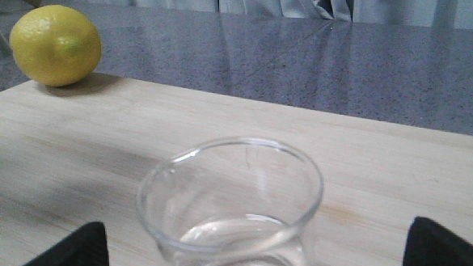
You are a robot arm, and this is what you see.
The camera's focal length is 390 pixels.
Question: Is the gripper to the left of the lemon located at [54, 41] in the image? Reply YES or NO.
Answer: NO

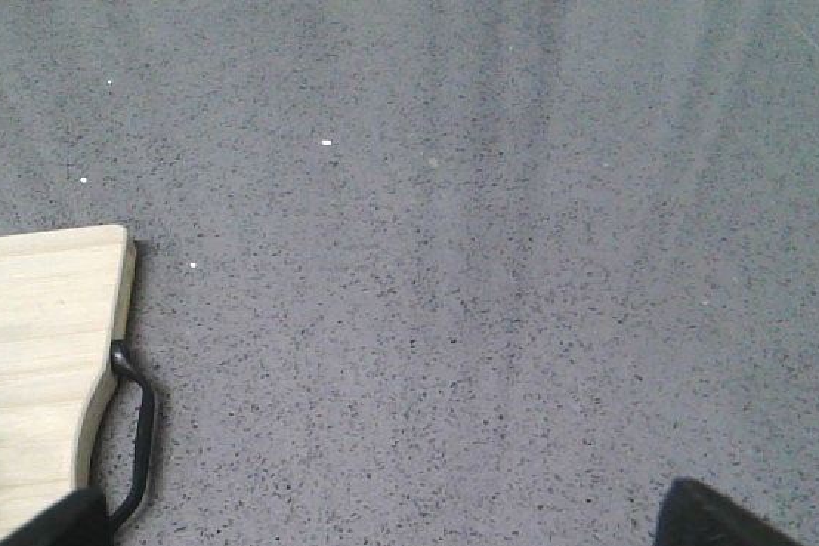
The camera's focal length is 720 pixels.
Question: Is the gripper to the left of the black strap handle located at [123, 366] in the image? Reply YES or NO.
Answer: NO

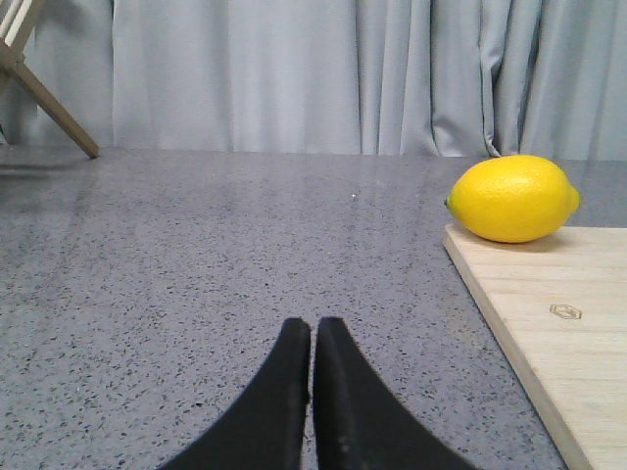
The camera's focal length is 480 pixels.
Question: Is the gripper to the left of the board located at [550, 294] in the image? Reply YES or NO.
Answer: YES

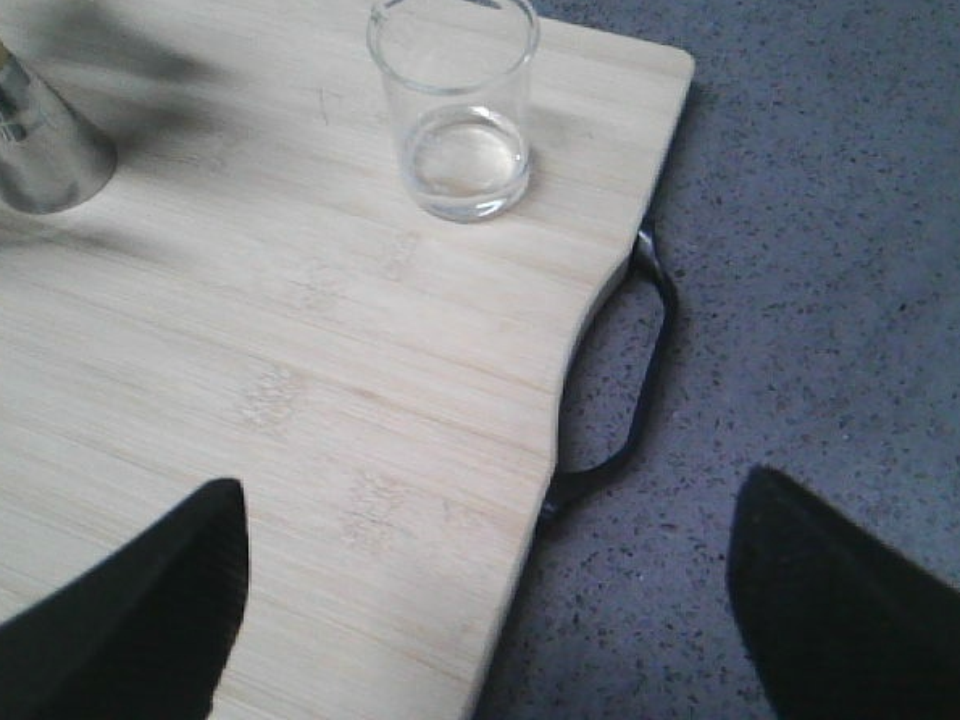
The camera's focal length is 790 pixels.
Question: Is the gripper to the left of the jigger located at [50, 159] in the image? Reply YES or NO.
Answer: NO

